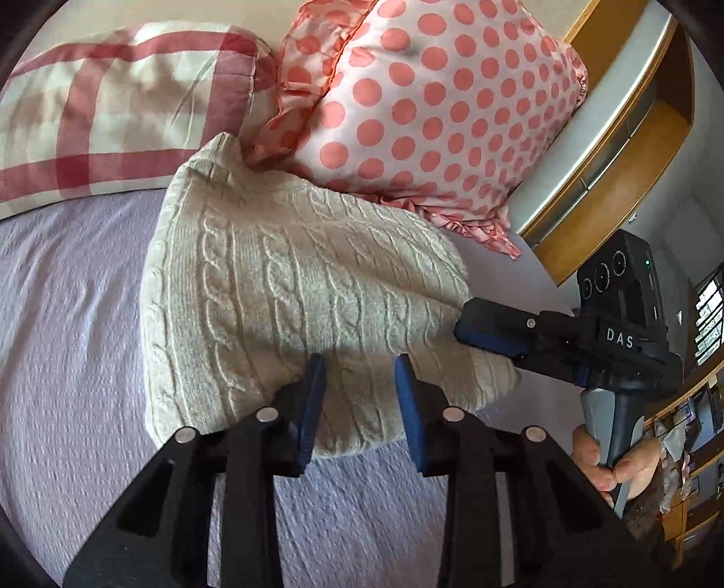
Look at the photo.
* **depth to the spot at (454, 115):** 0.25 m
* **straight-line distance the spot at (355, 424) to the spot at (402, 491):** 0.08 m
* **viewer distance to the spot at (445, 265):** 0.21 m
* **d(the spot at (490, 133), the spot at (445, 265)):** 0.22 m
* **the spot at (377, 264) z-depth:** 0.17 m
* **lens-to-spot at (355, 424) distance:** 0.11 m
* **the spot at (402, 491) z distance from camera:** 0.14 m
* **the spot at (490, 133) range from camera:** 0.28 m
